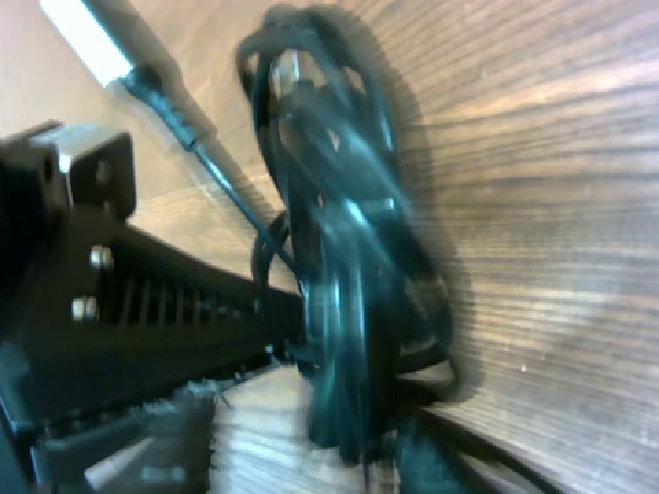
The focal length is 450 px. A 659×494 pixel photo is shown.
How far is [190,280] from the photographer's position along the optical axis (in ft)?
0.44

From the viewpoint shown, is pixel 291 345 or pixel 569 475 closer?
pixel 291 345

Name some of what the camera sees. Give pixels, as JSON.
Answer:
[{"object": "cables", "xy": [342, 261]}]

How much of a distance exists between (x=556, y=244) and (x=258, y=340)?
0.12m

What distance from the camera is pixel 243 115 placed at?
15.89 inches

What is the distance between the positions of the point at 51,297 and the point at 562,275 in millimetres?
169

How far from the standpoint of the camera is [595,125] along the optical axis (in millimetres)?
169

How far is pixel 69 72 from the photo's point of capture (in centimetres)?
80.8

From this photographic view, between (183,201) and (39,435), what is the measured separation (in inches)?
16.42

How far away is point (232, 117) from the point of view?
1.376 feet

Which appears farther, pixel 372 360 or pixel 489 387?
pixel 489 387

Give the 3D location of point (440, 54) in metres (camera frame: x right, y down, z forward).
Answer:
(0.057, -0.100, 0.231)

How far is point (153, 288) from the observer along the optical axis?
130mm

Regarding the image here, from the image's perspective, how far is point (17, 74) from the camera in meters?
0.76

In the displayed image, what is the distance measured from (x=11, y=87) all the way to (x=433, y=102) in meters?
0.83

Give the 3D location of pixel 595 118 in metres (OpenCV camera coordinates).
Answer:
(0.099, -0.048, 0.169)

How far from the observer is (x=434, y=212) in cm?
22.2
